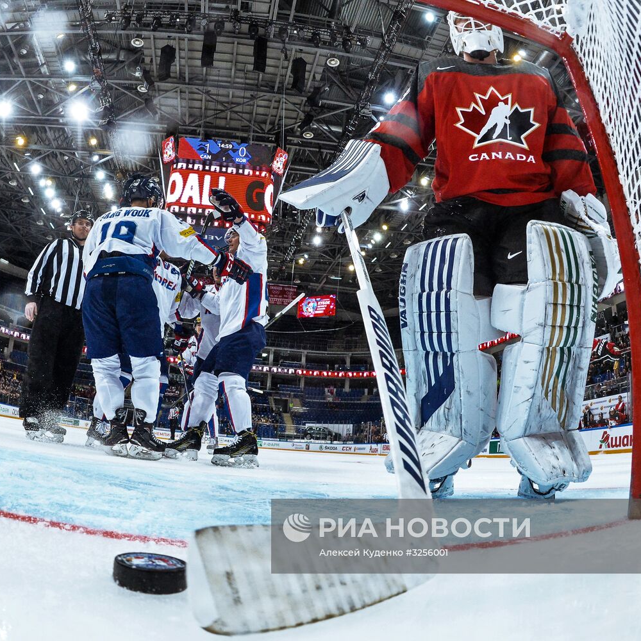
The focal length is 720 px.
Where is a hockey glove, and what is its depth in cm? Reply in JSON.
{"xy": [344, 186], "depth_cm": 264.7}
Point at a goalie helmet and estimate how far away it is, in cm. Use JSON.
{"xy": [474, 36], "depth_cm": 301.3}
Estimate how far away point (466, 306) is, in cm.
269.5
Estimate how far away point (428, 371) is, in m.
2.768
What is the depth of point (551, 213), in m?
2.813
